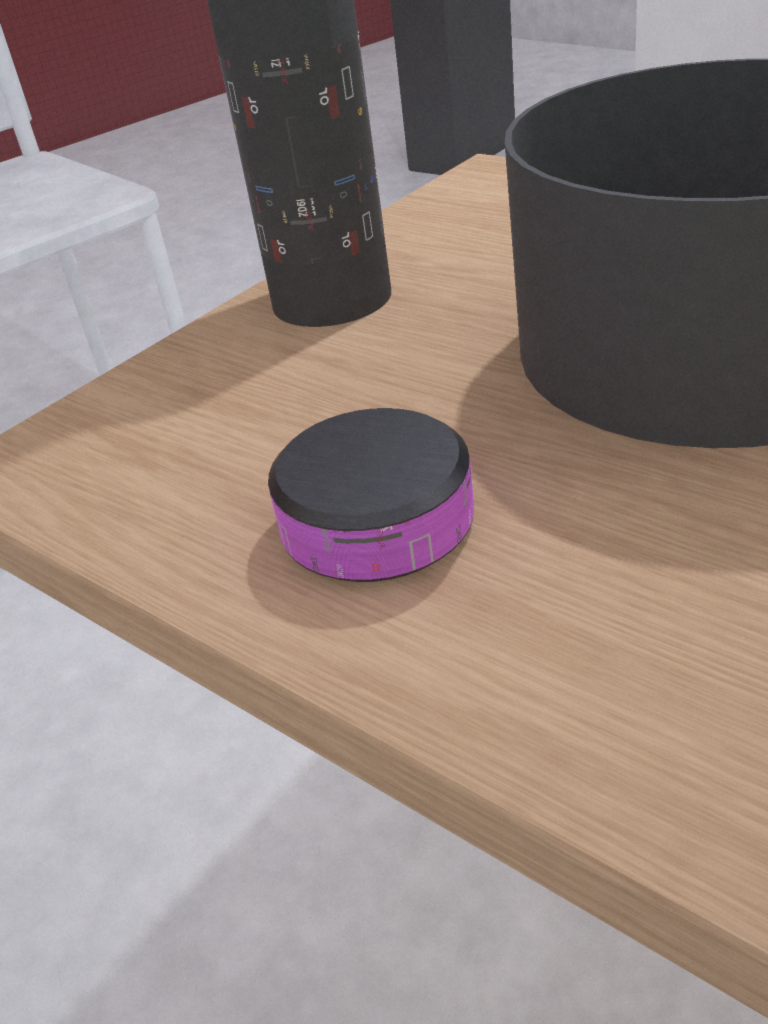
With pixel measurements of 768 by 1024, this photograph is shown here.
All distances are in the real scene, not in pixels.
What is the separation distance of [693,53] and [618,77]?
50.8 cm

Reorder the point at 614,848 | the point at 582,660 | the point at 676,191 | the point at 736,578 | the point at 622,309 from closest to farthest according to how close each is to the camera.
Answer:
1. the point at 614,848
2. the point at 582,660
3. the point at 736,578
4. the point at 622,309
5. the point at 676,191

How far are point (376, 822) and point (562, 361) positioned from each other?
73.5 centimetres

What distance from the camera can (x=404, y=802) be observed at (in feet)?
1.119

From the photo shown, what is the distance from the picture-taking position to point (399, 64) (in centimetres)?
255.6

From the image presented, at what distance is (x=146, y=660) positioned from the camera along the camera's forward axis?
51.47 inches

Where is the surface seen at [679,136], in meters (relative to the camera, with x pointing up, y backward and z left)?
(0.209, -0.540, -0.164)

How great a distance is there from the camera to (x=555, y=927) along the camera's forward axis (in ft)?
3.093

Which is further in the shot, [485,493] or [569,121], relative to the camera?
[569,121]

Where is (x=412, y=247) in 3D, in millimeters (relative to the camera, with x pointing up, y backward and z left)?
(180, -661, -19)

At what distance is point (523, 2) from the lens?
369.8 cm

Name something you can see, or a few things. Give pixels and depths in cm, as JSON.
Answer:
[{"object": "can", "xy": [372, 494], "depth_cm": 38.3}]

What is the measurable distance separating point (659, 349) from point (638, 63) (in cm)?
69.7

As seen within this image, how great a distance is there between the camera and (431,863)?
1014mm

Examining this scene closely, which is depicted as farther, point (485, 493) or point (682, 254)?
point (485, 493)

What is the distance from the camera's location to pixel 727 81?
51.9 centimetres

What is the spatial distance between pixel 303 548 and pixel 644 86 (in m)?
0.326

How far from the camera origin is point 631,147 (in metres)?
0.541
